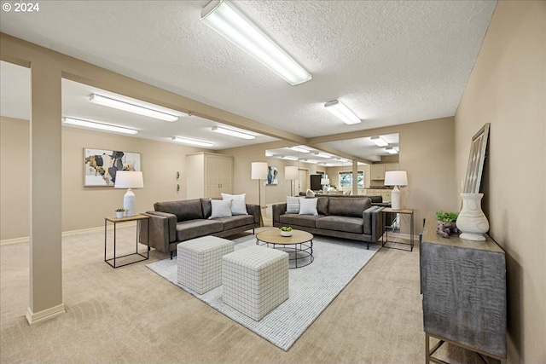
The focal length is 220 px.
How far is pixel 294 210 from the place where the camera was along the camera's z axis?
5.14m

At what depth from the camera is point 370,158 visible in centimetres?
924

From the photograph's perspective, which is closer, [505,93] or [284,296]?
[505,93]

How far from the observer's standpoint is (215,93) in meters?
3.12

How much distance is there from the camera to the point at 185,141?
6.64 meters

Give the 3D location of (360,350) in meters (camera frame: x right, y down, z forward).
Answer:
(0.63, 1.21, 1.58)

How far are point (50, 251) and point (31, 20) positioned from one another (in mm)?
1908

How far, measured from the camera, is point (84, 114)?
4.07m

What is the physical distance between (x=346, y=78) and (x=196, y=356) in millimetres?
3053

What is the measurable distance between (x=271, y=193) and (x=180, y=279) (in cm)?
580

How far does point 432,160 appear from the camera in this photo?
433cm

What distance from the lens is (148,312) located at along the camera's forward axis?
2045 millimetres

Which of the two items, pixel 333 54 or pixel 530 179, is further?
pixel 333 54

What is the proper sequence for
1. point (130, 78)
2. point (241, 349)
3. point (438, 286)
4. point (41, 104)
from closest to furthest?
point (438, 286) → point (241, 349) → point (41, 104) → point (130, 78)

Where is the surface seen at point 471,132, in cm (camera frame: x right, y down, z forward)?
(226, -56, 252)

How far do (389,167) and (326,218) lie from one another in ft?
18.9

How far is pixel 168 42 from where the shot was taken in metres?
1.98

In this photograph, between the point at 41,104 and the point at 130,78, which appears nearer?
the point at 41,104

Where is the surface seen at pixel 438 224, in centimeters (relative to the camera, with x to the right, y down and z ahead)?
(127, 33, 169)

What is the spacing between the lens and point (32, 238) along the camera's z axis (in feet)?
6.28

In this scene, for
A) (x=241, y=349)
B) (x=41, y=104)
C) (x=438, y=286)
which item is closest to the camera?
(x=438, y=286)

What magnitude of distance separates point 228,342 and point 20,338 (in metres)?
1.62

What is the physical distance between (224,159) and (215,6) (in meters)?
6.14
